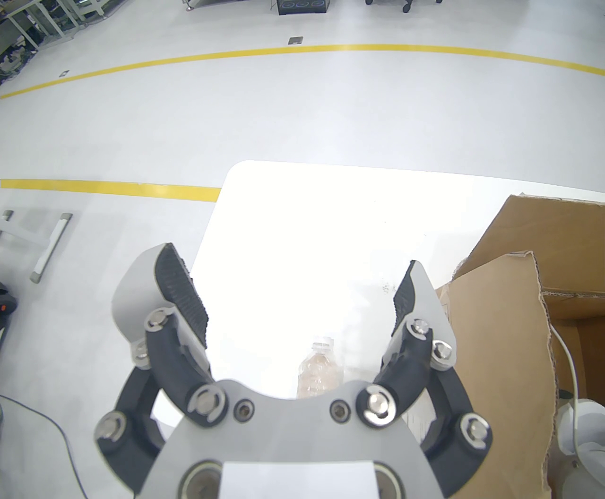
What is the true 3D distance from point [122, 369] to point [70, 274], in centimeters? Around 70.2 cm.
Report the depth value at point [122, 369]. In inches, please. Around 40.5 in.
